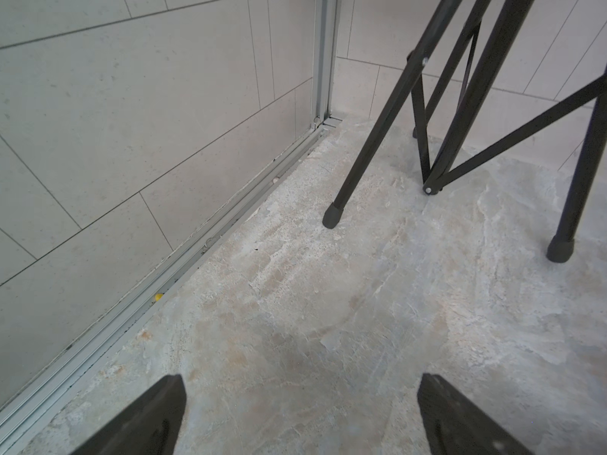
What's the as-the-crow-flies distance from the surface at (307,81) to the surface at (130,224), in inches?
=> Just about 14.4 inches.
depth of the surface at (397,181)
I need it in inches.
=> It's about 13.5 inches away.
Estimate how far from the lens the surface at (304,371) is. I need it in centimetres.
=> About 18.8 centimetres.
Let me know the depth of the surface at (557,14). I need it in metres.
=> It's roughly 0.314 metres from the lens.
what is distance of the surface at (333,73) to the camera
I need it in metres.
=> Its depth is about 0.477 metres.
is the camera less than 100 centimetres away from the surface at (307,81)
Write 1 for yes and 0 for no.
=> 1
